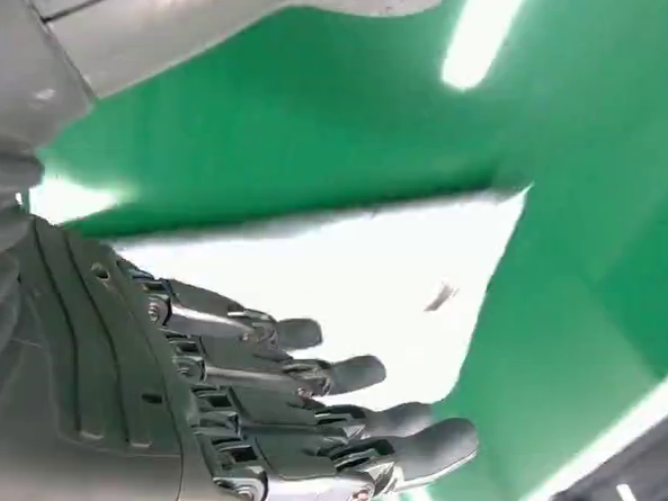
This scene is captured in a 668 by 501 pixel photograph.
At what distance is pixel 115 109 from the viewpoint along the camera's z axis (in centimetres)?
16.1

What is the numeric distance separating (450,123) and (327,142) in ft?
0.165

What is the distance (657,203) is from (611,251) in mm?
39

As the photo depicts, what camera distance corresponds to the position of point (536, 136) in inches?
8.22

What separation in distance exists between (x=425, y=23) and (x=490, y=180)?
0.085 metres

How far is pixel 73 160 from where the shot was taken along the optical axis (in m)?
0.170

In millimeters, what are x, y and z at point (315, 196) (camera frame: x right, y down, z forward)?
(-7, -23, 205)

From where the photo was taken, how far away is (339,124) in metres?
0.182

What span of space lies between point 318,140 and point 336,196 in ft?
0.098

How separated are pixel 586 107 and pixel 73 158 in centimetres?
20.1

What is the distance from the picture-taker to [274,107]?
6.76 inches

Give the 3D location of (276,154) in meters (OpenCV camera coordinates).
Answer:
(-0.021, -0.036, 0.186)

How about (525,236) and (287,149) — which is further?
(525,236)

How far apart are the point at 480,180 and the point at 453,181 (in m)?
0.014

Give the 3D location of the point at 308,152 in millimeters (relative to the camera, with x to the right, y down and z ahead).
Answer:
(-10, -37, 188)

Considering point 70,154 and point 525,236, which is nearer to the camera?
point 70,154

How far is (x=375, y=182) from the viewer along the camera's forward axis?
20.7cm

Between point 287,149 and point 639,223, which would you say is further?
point 639,223

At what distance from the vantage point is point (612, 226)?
27.1 cm

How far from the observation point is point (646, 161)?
0.237 metres

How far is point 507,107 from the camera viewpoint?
0.637 ft
